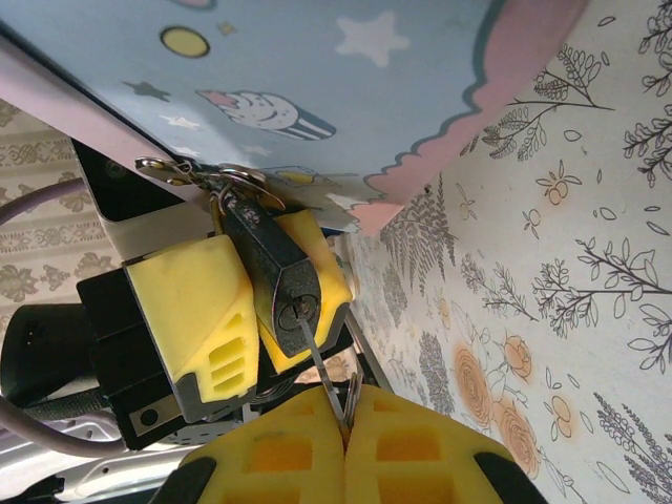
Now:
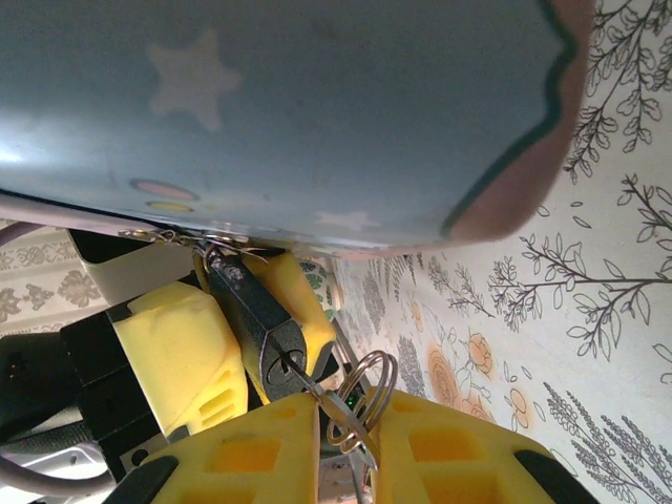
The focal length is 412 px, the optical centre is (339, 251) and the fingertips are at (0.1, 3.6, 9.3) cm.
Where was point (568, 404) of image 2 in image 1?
[624, 418]
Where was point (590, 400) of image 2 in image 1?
[652, 417]
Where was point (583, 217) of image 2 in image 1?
[659, 223]
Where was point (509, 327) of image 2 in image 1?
[556, 332]
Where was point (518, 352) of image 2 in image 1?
[564, 359]
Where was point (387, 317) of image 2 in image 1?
[410, 311]
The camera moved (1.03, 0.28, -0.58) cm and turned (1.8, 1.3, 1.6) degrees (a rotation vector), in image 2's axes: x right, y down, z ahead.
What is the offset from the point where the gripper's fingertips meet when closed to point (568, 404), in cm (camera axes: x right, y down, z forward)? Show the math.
Match in image 1: (624, 418)
Lens distortion: small
Corrected for the turn = (624, 418) rotated by (-1.8, -1.3, -1.6) degrees = (619, 423)
Disparity in x = 619 - 568 = 51 px
Pixels from centre = 619 - 339 = 280 px
Depth = (focal length · move right - pixels from centre · move ahead) / disparity = (412 · 1.03 - 280 · (-0.58)) / 51 = (424.36 - (-162.4)) / 51 = 586.76 / 51 = 11.5 cm
Right of the camera = (x - centre x) · depth / focal length = (568 - 339) · 11.5 / 412 = 6.4 cm
Down from the camera = (y - centre y) · depth / focal length = (404 - 251) · 11.5 / 412 = 4.3 cm
From the fingertips = (right, down, depth) - fingertips = (6.4, 4.3, 11.5) - (0.1, 3.6, 9.3) = (6.3, 0.7, 2.2) cm
Between the fingers? no
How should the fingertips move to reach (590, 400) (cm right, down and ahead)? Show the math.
Match in image 1: (652, 417)
Lens distortion: small
Corrected for the turn = (652, 417) rotated by (-1.8, -1.3, -1.6) degrees = (646, 421)
Disparity in x = 646 - 590 = 56 px
Pixels from centre = 646 - 339 = 307 px
Depth = (focal length · move right - pixels from centre · move ahead) / disparity = (412 · 1.03 - 307 · (-0.58)) / 56 = (424.36 - (-178.06)) / 56 = 602.42 / 56 = 10.8 cm
Right of the camera ≈ 6.7 cm
Down from the camera ≈ 4.0 cm
From the fingertips = (right, down, depth) - fingertips = (6.7, 4.0, 10.8) - (0.1, 3.6, 9.3) = (6.6, 0.4, 1.5) cm
Between the fingers? no
